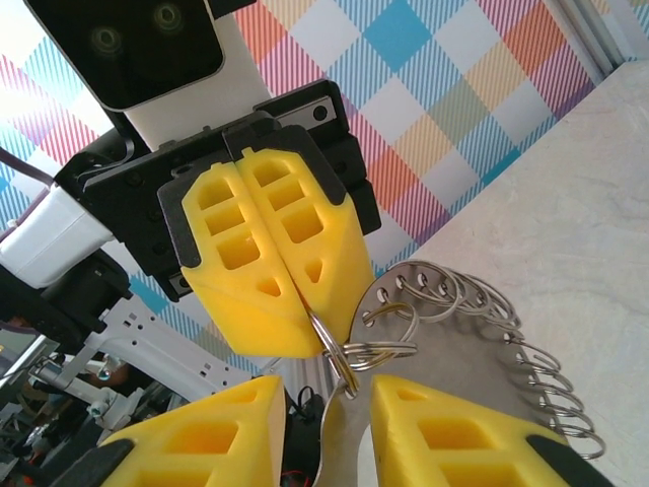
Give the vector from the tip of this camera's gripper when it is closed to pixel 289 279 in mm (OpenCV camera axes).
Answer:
(-9, -26, 7)

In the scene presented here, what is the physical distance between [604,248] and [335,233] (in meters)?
0.462

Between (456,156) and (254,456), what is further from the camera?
(456,156)

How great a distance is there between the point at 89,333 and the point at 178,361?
0.102m

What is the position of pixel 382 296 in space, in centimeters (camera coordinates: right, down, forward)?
(1.9, 1.6, 12.1)

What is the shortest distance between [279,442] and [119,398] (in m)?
1.487

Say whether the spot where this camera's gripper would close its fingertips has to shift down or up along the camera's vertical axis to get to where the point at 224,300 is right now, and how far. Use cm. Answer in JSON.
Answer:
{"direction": "up", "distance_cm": 2.1}

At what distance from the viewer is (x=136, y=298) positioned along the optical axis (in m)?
0.461

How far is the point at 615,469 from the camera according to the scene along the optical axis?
302mm

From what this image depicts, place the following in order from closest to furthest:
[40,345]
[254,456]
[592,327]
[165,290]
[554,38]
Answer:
[254,456] < [165,290] < [592,327] < [554,38] < [40,345]

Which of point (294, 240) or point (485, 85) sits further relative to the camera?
point (485, 85)

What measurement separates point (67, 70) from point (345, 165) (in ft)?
2.248

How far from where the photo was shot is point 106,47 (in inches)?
4.38

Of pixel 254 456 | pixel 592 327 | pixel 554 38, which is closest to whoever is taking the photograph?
pixel 254 456

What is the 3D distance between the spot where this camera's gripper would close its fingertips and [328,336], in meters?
0.014

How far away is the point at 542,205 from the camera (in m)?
0.568

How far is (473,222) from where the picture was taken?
2.185 feet

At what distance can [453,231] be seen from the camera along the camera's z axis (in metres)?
0.691

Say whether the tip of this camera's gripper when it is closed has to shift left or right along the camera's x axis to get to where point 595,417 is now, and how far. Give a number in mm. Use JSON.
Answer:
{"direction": "right", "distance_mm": 233}

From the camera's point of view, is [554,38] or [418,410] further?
[554,38]

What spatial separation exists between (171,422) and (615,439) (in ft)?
1.243

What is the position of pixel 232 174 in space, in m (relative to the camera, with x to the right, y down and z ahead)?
(-0.027, -0.022, 0.122)

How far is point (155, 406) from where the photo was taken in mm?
1274

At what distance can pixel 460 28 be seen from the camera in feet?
2.224

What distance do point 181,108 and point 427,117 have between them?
65.6 cm

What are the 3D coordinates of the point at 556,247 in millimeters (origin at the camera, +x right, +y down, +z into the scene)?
(297, 3, 497)

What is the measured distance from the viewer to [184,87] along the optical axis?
0.130 metres
